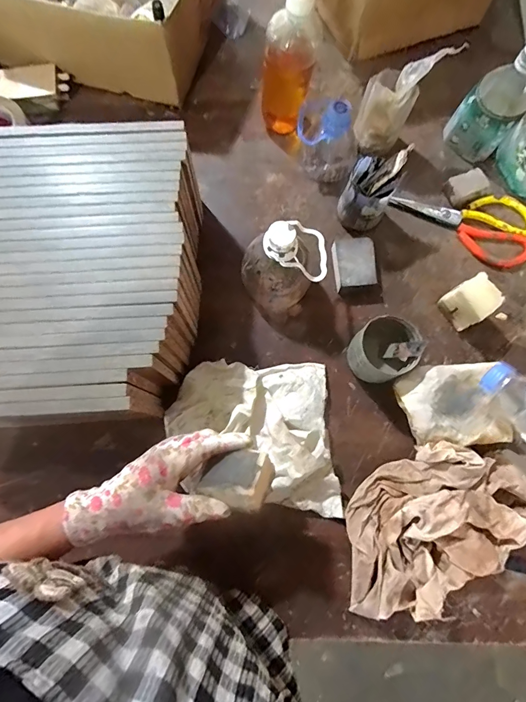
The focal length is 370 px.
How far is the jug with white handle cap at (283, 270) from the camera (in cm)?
46.6
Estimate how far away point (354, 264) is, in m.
0.503
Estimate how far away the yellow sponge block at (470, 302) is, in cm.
48.7
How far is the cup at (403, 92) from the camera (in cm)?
52.1
